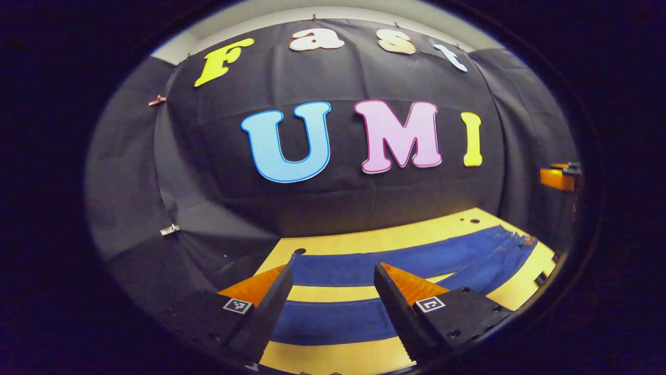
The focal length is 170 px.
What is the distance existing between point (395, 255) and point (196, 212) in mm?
948

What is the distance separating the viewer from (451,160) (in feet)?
2.103

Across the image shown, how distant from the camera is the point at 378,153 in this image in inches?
24.95

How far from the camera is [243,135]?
0.595 meters

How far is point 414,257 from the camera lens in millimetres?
521

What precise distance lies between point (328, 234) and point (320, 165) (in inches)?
15.44

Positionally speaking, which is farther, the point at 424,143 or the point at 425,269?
the point at 424,143

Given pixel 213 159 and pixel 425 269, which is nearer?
pixel 425 269

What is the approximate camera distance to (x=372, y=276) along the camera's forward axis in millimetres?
469

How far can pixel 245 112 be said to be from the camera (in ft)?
1.829

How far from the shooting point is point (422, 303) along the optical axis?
0.201 ft

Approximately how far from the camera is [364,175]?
0.681m

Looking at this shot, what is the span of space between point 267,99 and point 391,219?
0.822 meters

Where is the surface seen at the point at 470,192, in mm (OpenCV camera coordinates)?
(791, 18, 710)

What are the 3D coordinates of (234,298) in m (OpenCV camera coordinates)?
(-0.062, 0.079, 0.071)

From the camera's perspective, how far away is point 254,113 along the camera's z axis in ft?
1.841

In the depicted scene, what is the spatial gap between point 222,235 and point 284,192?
45.7cm

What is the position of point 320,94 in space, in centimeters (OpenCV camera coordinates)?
(-4.4, -42.3, 55.1)

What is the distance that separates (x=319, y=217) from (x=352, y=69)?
0.763 m

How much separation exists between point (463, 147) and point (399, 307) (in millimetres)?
884

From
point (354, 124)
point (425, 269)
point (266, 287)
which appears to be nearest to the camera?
point (266, 287)

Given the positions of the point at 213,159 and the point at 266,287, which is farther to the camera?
the point at 213,159

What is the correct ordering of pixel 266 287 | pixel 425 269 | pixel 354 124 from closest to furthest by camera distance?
pixel 266 287
pixel 425 269
pixel 354 124
